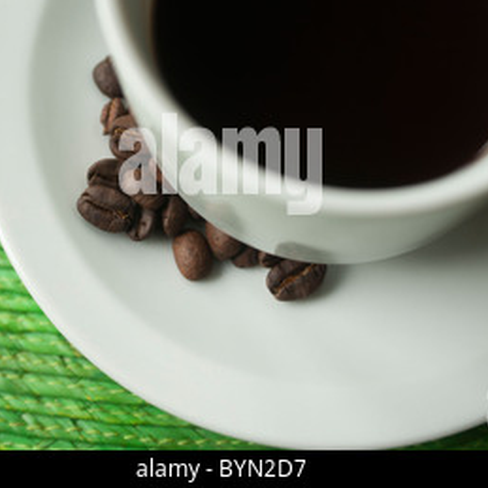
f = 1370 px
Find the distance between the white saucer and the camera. 273 mm
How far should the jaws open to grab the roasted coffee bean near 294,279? 8 mm
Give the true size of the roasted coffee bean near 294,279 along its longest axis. 12 mm
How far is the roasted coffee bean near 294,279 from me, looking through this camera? 269 mm
